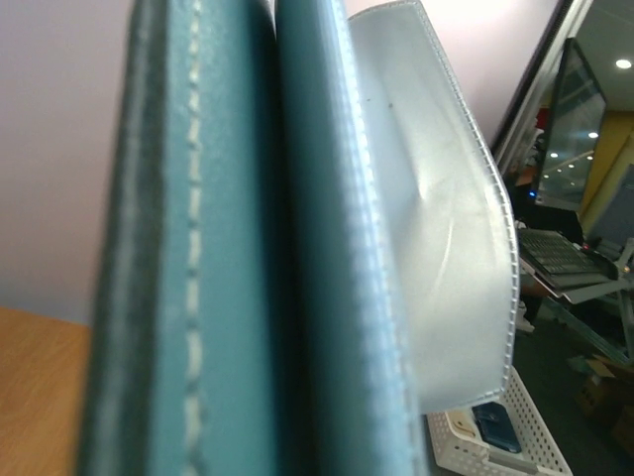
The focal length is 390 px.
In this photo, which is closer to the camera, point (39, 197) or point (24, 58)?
point (24, 58)

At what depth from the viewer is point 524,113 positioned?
0.665 m

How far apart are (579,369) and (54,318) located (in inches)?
142.04

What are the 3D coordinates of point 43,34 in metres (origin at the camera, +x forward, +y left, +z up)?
(0.587, 0.414, 0.307)

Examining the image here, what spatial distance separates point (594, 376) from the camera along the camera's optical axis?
264.1 cm

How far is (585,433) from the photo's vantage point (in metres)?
2.364

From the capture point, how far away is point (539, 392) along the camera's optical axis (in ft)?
8.643

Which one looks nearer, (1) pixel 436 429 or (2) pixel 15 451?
(2) pixel 15 451

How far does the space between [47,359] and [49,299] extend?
158mm

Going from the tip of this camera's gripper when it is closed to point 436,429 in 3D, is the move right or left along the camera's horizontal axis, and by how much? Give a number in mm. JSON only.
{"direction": "right", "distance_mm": 225}

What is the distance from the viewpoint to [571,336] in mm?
3794

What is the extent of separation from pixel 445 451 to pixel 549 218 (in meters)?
0.551

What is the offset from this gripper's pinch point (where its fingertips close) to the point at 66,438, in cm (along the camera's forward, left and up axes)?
(41.4, 32.8, -23.6)

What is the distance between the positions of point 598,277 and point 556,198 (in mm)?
257

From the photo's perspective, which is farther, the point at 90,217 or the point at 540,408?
the point at 540,408

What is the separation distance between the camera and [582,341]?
146.03 inches

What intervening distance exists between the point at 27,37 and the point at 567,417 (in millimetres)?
3133

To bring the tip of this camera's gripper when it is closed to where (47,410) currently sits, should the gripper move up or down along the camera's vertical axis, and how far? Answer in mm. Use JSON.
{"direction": "down", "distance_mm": 211}

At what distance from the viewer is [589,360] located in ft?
9.265

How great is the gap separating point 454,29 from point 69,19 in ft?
1.938

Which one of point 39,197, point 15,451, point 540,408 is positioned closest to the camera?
point 15,451

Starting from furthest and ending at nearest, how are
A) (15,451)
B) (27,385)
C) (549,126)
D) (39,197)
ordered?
(39,197) → (549,126) → (27,385) → (15,451)

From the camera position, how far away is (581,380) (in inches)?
117.89

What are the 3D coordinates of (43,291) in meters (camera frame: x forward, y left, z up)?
(0.725, 0.511, -0.106)

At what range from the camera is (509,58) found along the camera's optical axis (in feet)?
2.067

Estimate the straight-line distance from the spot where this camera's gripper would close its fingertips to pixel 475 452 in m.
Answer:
0.694

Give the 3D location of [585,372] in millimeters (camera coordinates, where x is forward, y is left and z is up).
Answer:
(2929, -2076, -1046)
